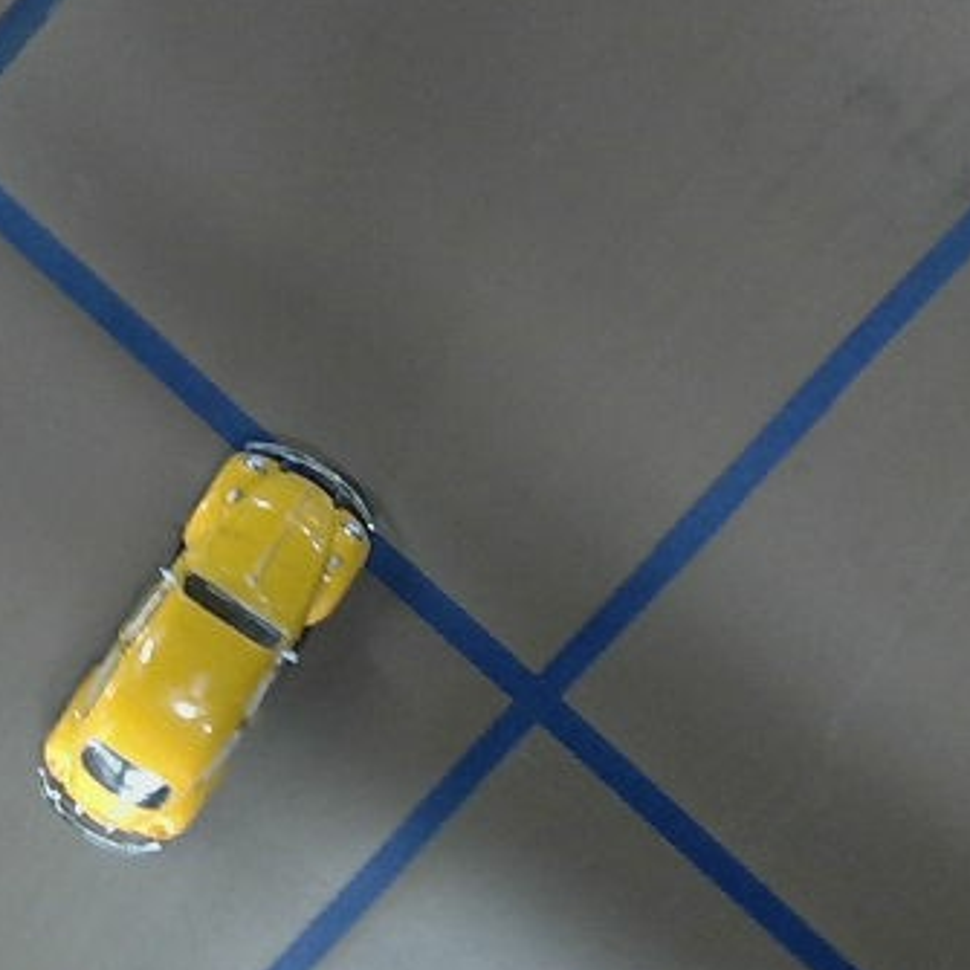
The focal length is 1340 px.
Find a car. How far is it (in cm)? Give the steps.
Pixel: (282, 528)
Edge pixels: (137, 604), (266, 688)
Span in pixels = √((266 − 137)² + (688 − 604)²) = 154 px
Actual span ≈ 4.4 cm
Depth = focal length × actual span ÷ span in pixels = 1340 × 4.4 ÷ 154 = 38.3 cm
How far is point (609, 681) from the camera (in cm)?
40.4
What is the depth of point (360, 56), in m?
0.379
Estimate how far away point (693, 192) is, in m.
0.386
